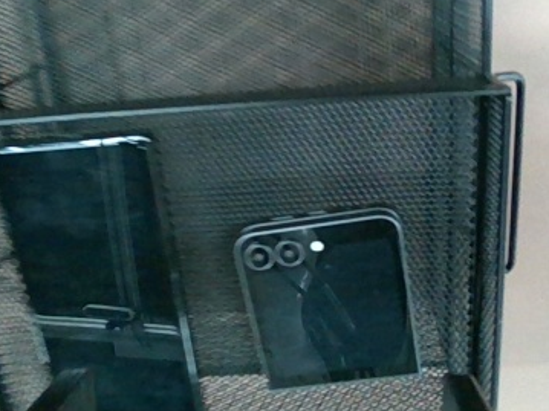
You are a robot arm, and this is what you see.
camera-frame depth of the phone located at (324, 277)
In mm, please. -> 268 millimeters
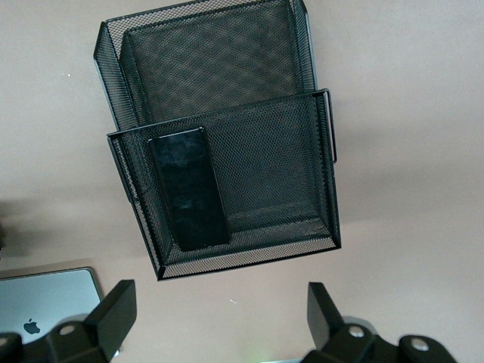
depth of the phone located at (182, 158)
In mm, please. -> 350 millimeters
